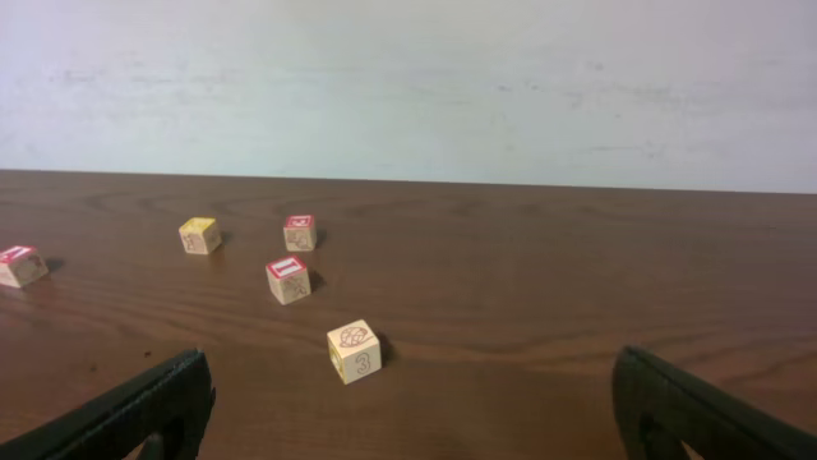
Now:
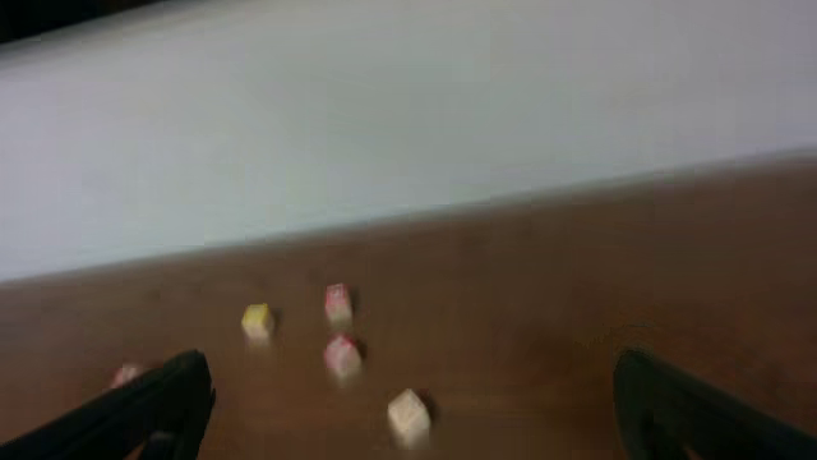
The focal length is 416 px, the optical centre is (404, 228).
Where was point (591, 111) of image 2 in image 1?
[622, 99]
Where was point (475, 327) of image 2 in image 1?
[458, 281]
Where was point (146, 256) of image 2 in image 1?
[103, 170]
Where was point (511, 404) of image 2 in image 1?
[489, 361]
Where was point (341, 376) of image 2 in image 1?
[282, 302]
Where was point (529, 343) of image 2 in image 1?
[520, 305]
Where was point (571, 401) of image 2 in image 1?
[567, 370]
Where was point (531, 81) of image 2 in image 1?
[565, 49]
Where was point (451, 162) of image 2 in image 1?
[461, 127]
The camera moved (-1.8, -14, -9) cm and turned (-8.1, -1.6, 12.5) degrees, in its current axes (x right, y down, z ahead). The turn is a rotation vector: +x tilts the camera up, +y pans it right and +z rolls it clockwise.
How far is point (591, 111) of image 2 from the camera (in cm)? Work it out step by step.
Match in image 1: (622, 99)
Lens distortion: small
Without the rotation = (622, 99) rotated by (8.1, 1.6, -12.5) degrees = (609, -21)
Parallax in y = -21 - 111 = -132 px
Pixels from centre = -21 - 228 = -249 px
Depth = (focal length * move down - pixels from centre * move ahead) / parallax = (416 * (-14) - (-249) * (-9)) / (-132) = (-5824 - 2241) / (-132) = -8065 / (-132) = 61.1 cm
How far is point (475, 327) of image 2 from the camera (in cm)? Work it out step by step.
Match in image 1: (458, 281)
Lens distortion: small
Without the rotation = (458, 281) rotated by (8.1, 1.6, -12.5) degrees = (473, 208)
Parallax in y = 208 - 327 = -119 px
Pixels from centre = 208 - 228 = -20 px
Depth = (focal length * move down - pixels from centre * move ahead) / parallax = (416 * (-14) - (-20) * (-9)) / (-119) = (-5824 - 180) / (-119) = -6004 / (-119) = 50.5 cm
